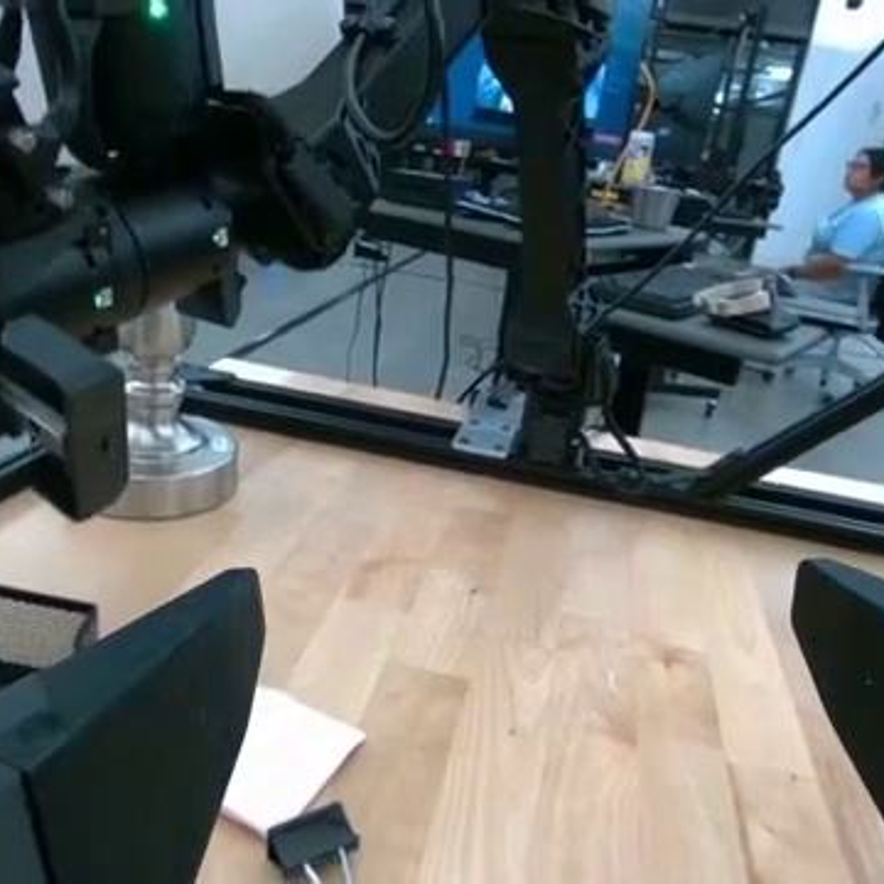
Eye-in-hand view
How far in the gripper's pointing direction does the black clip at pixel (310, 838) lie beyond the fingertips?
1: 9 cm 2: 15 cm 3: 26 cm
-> 2
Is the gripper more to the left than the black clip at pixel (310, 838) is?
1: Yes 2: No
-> 2
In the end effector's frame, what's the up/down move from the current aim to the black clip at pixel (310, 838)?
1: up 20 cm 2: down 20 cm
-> 2
